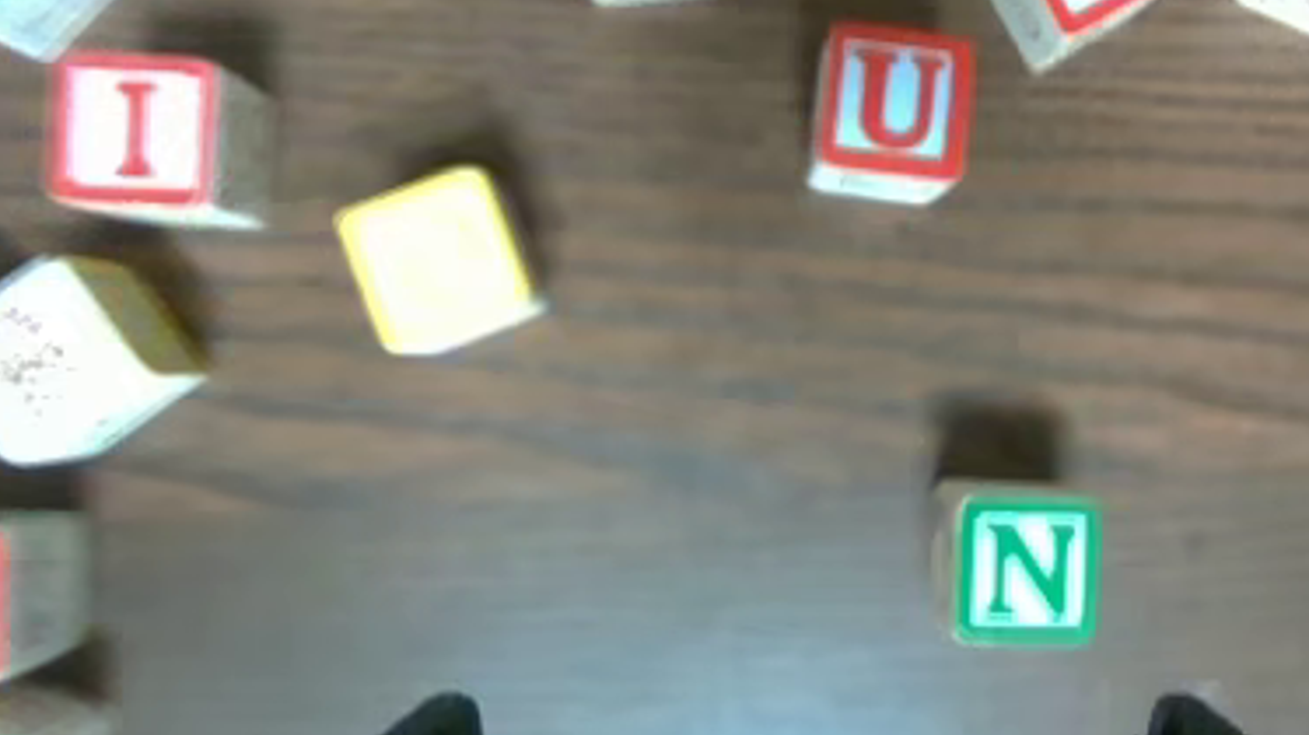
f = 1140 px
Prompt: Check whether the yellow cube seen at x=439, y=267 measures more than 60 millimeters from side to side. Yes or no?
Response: no

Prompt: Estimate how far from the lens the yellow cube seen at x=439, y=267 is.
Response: around 22.7 centimeters

